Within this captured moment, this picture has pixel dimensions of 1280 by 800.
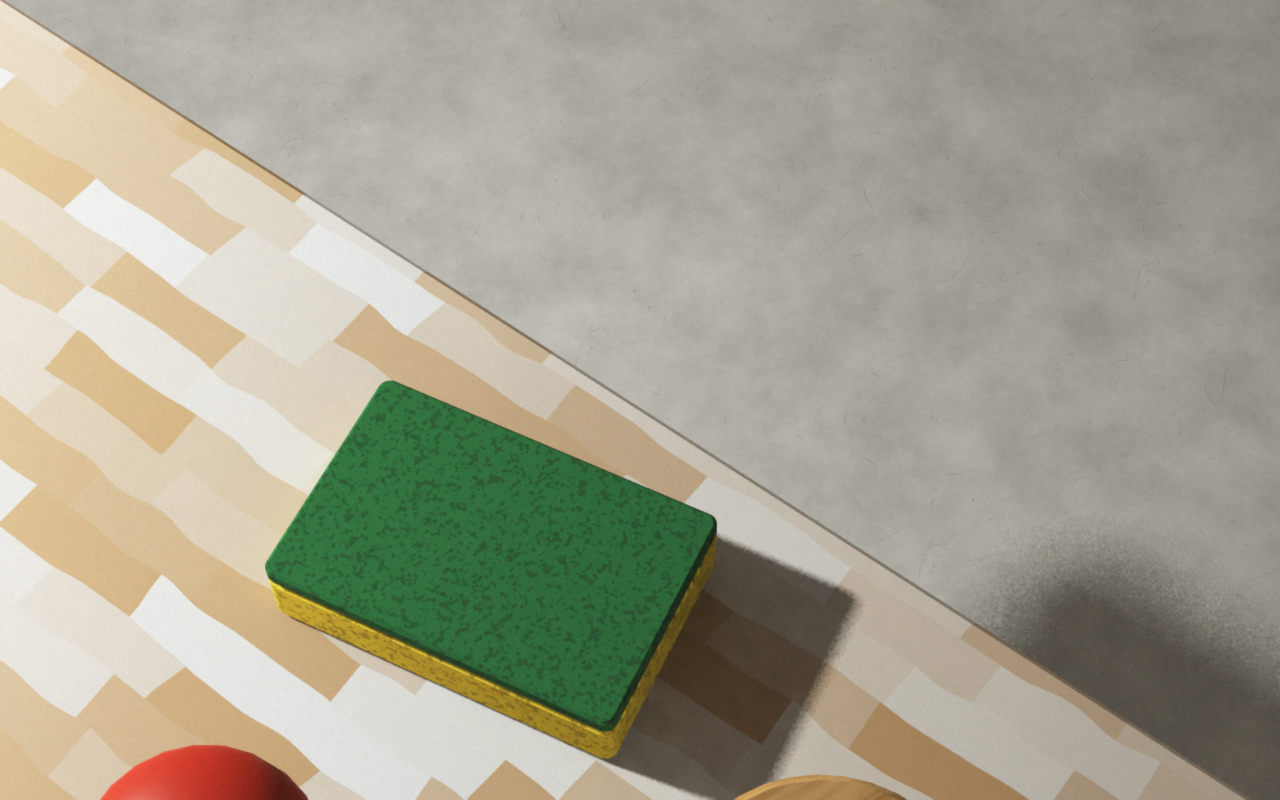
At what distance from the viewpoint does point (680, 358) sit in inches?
58.85

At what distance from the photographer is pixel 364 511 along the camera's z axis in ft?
1.903

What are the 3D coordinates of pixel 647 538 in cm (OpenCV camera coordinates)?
(0.2, 3.8, 57.6)

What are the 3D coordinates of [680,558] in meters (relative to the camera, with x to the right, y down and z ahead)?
(0.011, 0.043, 0.573)

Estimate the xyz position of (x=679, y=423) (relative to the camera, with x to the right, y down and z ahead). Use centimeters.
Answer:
(2.8, 1.6, 146.7)

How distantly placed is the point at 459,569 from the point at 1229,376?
1.030 meters

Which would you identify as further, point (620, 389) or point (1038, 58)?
point (1038, 58)

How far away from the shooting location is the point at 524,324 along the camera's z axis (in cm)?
151.0

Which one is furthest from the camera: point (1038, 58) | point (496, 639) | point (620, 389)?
point (1038, 58)

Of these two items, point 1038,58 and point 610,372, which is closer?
point 610,372

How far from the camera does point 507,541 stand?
57.5cm

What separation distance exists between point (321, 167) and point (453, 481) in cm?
103.5

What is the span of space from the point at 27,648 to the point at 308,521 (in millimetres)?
88

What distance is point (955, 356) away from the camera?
1.496 metres

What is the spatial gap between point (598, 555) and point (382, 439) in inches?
2.81

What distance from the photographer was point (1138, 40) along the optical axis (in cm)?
164.8

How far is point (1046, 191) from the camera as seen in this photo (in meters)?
1.572

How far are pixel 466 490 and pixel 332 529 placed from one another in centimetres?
3.8

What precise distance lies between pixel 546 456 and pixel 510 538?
0.090 feet

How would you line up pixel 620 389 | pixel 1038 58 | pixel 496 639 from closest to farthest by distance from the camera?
pixel 496 639 < pixel 620 389 < pixel 1038 58

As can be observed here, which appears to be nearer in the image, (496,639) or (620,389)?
(496,639)

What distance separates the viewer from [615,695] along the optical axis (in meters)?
0.552

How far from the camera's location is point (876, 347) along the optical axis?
4.920ft
